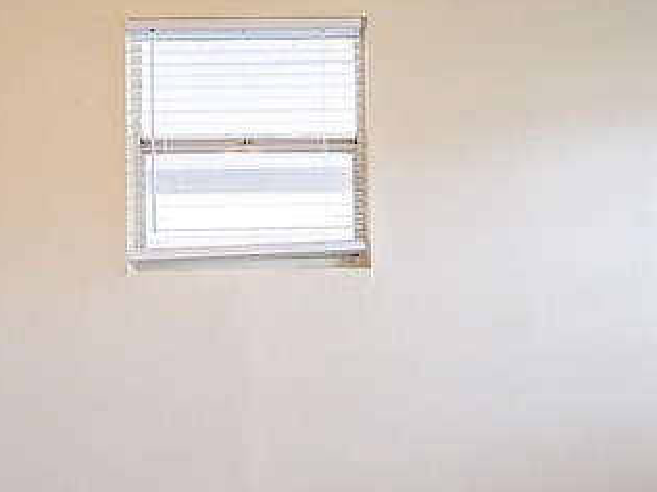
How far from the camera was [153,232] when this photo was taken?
3.20 m

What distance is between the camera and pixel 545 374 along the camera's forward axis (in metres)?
3.27

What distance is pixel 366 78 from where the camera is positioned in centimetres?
326

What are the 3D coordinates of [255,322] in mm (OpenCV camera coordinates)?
(-263, 273, 3174)

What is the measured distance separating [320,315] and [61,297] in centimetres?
93

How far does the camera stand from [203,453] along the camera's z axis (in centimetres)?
313

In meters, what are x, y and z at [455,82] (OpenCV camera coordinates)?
(0.45, -0.58, 3.28)

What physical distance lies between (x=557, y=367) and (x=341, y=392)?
775 millimetres

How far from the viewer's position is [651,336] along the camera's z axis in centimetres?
331

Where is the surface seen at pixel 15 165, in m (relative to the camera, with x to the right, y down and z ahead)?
(-1.12, -0.29, 3.10)

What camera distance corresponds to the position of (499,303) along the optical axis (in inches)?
128

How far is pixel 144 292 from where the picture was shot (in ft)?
10.3

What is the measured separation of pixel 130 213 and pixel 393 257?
956 millimetres

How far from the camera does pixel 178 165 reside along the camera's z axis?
3.23 metres

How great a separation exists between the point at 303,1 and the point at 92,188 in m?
1.01

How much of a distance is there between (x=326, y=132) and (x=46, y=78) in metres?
1.03

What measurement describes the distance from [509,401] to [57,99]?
1.94 metres

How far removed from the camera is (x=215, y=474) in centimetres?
313
